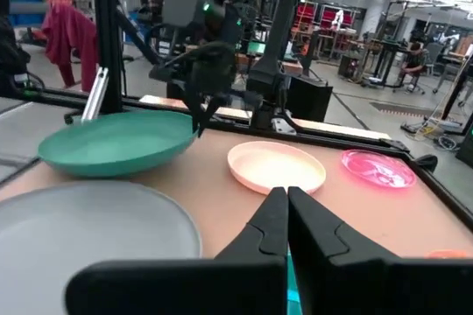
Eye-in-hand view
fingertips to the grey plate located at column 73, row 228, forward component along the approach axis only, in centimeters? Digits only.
18.9
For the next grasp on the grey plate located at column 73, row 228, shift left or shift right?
left
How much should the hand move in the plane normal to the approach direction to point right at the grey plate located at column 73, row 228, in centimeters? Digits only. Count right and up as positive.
(-22.9, -14.0)
